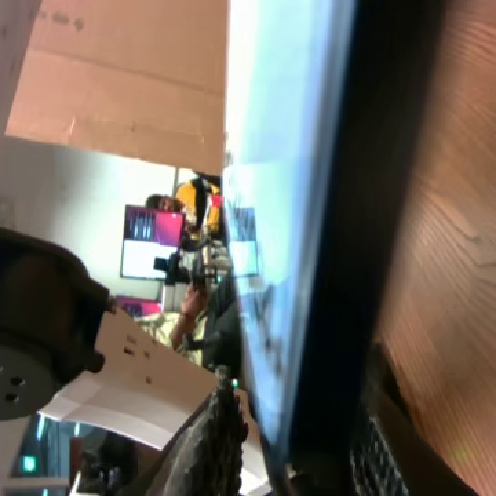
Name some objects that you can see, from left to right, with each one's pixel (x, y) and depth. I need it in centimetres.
- cardboard box: [145, 80]; 76.6 cm
- computer monitor: [149, 236]; 379.9 cm

